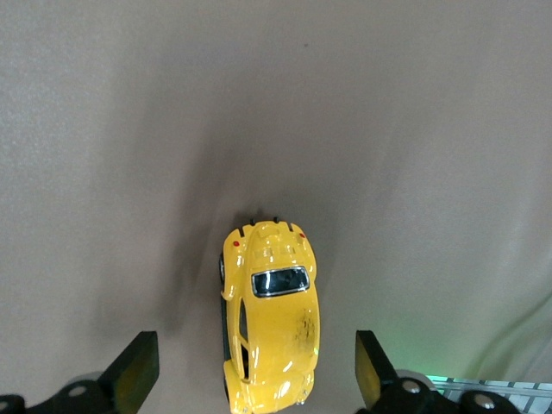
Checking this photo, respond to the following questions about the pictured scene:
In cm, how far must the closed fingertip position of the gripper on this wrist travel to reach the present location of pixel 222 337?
2.7

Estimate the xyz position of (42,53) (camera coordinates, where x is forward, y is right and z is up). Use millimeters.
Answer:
(123, -87, 58)

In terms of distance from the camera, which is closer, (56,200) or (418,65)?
(56,200)

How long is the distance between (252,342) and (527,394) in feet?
1.028

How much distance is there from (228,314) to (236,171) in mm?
69

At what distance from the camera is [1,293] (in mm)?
138

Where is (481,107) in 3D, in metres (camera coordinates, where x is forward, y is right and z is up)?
(0.201, 0.123, 0.063)

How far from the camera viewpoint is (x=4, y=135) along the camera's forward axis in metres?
0.125

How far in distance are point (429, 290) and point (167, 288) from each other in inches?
6.69

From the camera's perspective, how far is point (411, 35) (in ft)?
0.567

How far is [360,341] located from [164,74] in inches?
5.45

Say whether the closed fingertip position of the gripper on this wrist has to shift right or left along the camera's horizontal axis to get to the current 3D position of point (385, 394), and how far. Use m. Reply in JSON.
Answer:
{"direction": "right", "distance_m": 0.043}

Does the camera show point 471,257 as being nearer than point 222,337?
No

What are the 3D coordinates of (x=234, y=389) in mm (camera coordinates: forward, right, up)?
(166, -22, -89)

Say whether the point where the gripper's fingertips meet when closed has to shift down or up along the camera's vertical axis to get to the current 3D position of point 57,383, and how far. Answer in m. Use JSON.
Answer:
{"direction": "down", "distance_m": 0.019}

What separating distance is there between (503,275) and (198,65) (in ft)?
0.839

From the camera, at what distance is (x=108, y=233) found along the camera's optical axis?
14.7 centimetres

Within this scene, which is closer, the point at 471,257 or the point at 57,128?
the point at 57,128

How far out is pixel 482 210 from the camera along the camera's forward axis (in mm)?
224

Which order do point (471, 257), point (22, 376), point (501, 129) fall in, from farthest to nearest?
point (471, 257)
point (501, 129)
point (22, 376)

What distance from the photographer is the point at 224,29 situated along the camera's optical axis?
0.465 feet

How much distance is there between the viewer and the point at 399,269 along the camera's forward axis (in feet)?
0.695

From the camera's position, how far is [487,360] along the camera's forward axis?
27.1 centimetres

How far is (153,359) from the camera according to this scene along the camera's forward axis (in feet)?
0.474

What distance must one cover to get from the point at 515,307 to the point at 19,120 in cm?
33.9

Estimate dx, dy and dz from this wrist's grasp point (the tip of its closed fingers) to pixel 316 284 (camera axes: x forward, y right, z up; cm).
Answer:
(2.9, 3.2, 2.0)

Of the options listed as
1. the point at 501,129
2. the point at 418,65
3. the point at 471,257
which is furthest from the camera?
the point at 471,257
